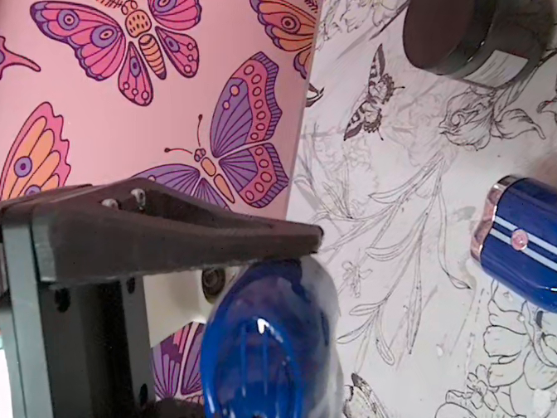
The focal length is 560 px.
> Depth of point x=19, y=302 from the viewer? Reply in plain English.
About 0.150 meters from the camera.
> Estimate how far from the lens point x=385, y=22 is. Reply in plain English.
Close to 0.527 meters.
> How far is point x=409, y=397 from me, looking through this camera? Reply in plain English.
Approximately 0.427 meters.
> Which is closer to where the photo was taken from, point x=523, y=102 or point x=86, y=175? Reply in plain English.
It looks like point x=523, y=102 is nearer.
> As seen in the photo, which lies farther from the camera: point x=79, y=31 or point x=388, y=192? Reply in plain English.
Point x=79, y=31 is farther.
